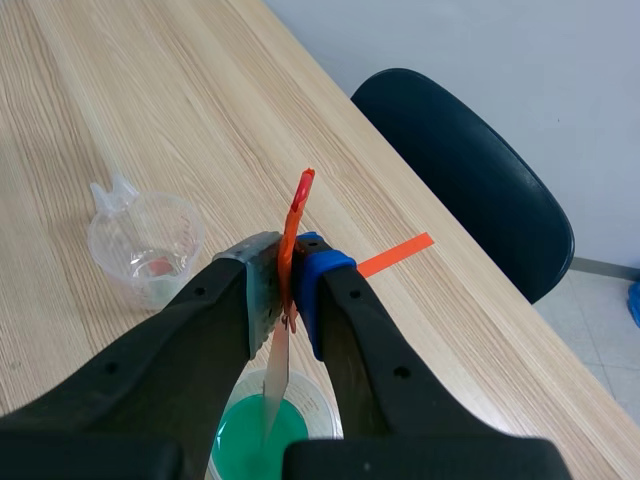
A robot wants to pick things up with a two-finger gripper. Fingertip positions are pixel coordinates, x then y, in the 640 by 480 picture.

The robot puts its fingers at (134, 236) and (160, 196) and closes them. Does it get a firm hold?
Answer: Yes

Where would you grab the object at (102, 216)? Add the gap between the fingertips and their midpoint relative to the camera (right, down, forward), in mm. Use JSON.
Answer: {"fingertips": [[80, 253], [122, 245]], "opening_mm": 34, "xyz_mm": [-201, 10, 348]}

